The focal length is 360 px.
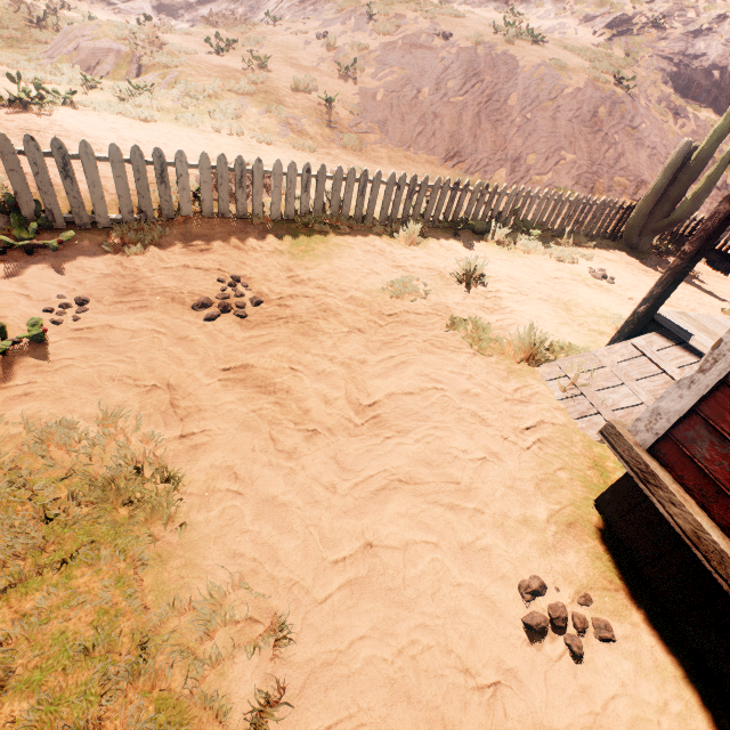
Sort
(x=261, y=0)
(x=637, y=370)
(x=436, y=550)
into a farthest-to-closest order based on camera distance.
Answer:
(x=261, y=0) > (x=637, y=370) > (x=436, y=550)

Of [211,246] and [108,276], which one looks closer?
[108,276]

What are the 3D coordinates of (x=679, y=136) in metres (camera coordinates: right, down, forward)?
(12.33, -8.97, 14.32)

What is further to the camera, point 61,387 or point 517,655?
point 61,387

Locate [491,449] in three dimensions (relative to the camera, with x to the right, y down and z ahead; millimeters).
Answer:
(1053, 710, 3049)

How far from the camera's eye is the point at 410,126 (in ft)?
40.7

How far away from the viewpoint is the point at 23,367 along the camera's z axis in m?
2.95

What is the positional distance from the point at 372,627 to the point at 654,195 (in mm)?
10864

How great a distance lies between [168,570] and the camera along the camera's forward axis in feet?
6.84

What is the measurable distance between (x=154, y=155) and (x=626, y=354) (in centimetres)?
609

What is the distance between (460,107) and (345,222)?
32.1 feet

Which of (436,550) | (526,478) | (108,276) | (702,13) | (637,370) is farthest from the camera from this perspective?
(702,13)

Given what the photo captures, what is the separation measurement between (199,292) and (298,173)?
2.61 m

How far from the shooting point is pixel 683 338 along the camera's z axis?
13.3 feet

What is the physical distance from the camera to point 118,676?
162 centimetres

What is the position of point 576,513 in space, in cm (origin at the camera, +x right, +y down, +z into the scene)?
(156, 110, 269)

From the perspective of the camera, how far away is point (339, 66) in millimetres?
13039

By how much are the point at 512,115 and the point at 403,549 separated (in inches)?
573

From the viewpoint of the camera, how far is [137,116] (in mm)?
8828

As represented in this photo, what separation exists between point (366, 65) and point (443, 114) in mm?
3581

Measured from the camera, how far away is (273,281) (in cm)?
479

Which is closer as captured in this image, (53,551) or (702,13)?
(53,551)

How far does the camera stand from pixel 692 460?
209 cm
